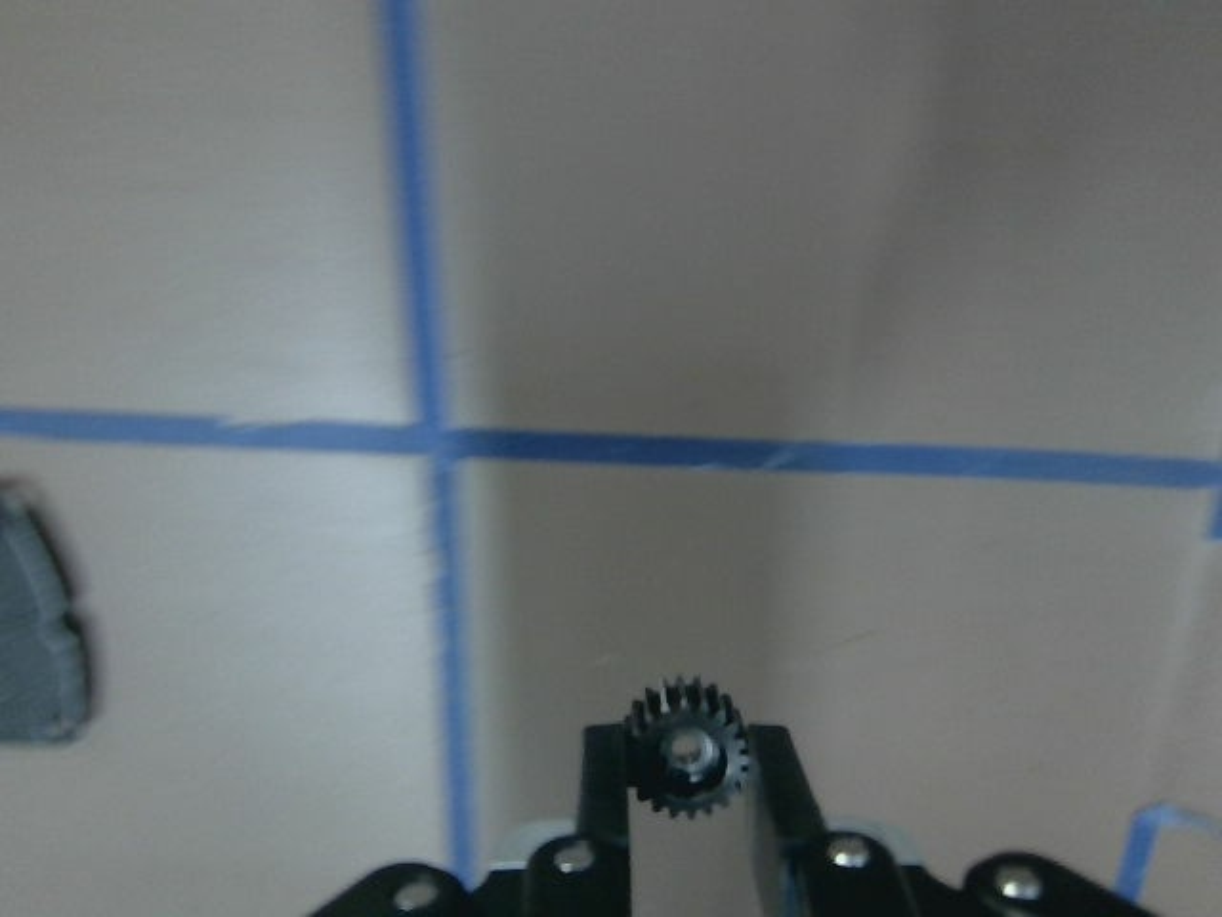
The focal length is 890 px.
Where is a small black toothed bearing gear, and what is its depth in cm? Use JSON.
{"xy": [690, 763], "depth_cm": 14.6}
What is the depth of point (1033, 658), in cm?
29.0
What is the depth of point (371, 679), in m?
0.294
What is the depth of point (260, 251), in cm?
25.1
